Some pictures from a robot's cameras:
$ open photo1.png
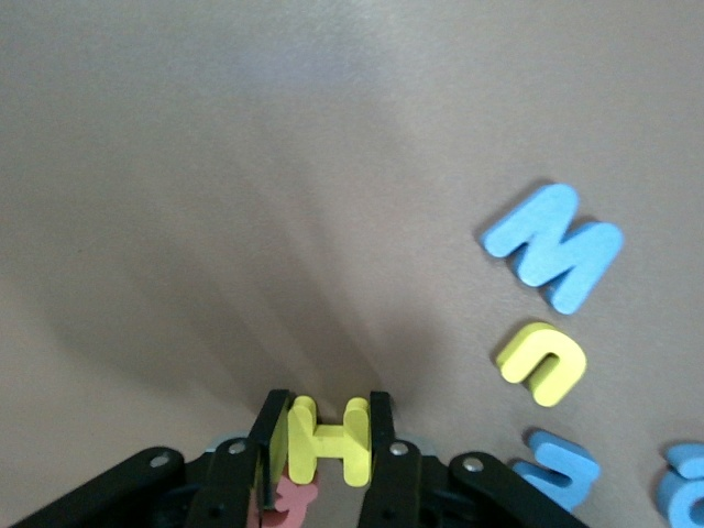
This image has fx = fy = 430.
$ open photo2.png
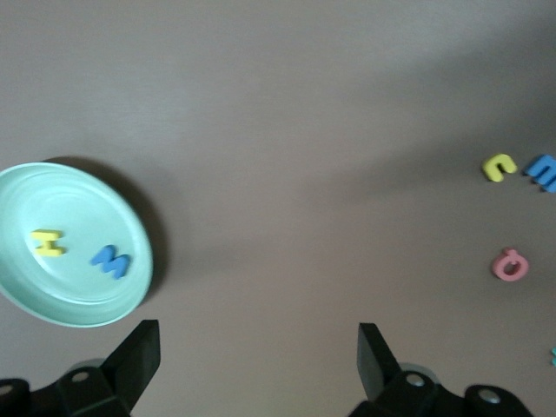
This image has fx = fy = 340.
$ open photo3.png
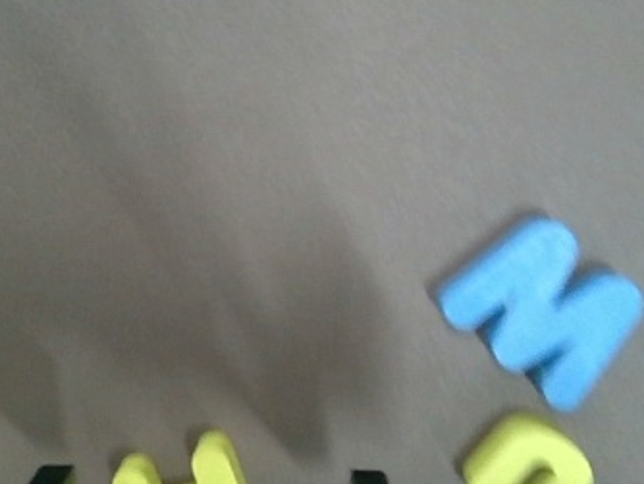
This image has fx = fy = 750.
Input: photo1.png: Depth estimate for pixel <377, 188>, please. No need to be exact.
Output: 6 inches.
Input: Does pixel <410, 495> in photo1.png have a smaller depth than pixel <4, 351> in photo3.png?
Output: Yes.
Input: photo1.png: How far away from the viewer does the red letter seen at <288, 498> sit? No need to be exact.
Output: 6 inches.
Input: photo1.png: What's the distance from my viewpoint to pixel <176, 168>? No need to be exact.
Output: 6 inches.
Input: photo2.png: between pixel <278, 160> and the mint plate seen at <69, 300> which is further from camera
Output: The mint plate seen at <69, 300>.
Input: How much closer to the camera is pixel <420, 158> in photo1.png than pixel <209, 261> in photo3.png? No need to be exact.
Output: 1 inch.
